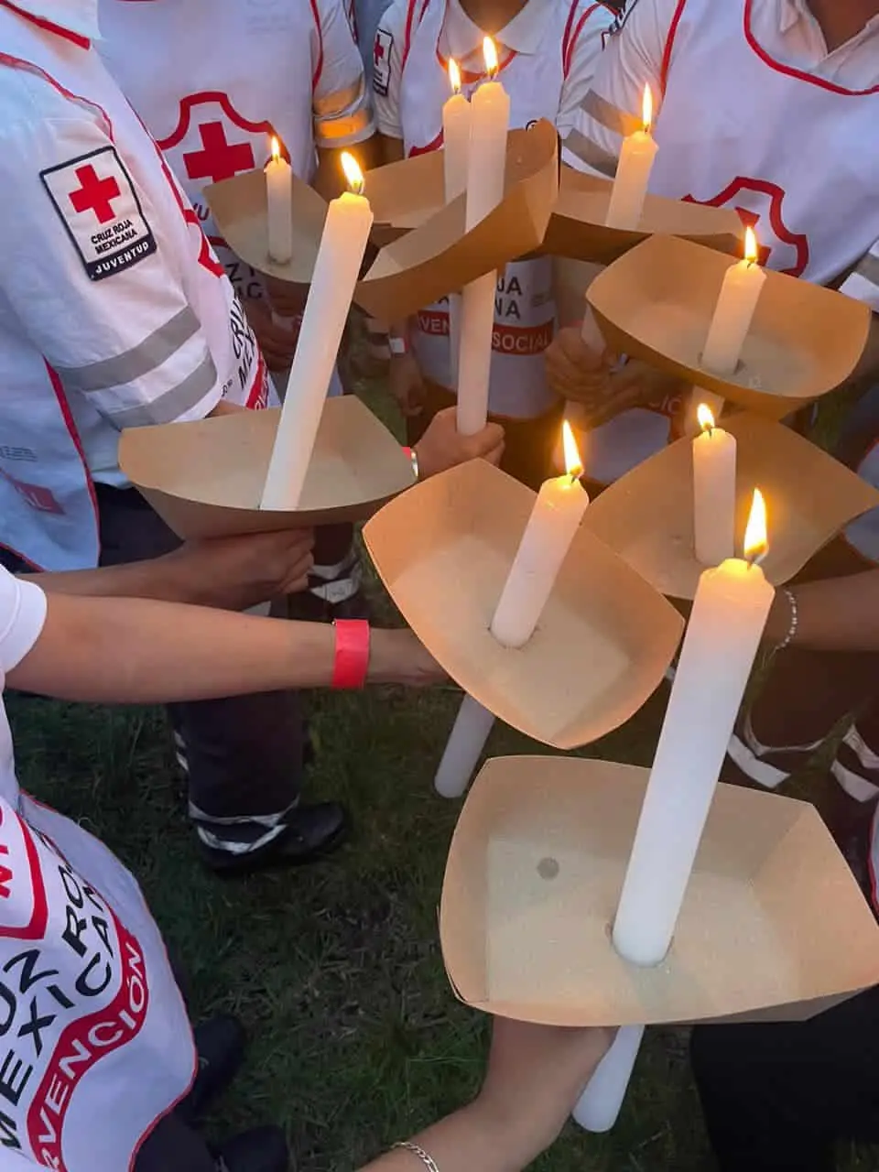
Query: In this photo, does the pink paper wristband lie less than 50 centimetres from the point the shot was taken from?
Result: Nope.
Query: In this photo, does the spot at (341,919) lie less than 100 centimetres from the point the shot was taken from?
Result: Nope.
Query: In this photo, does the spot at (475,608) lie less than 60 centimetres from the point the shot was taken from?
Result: Nope.
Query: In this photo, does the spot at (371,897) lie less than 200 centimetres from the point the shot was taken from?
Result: Yep.
